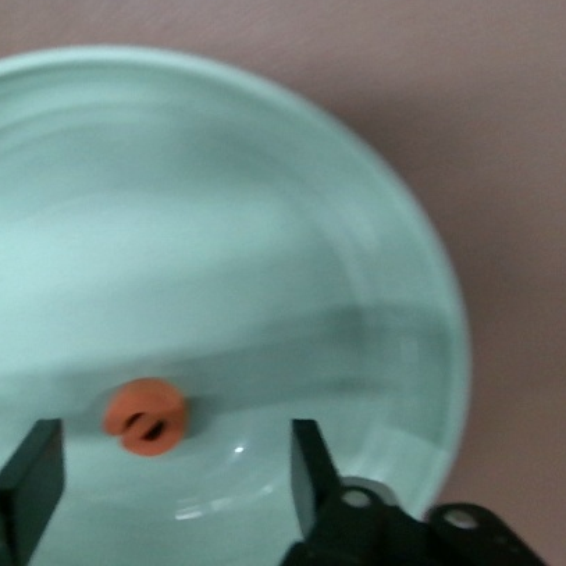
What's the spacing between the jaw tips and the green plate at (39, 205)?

8.2 centimetres

